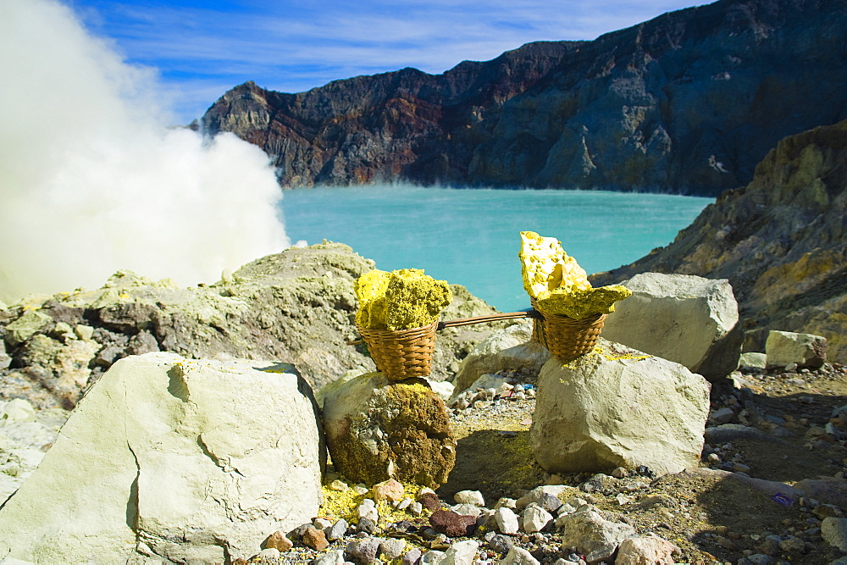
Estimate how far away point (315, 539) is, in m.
2.128
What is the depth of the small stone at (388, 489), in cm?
243.8
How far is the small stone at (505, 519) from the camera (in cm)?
213.7
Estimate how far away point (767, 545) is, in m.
1.880
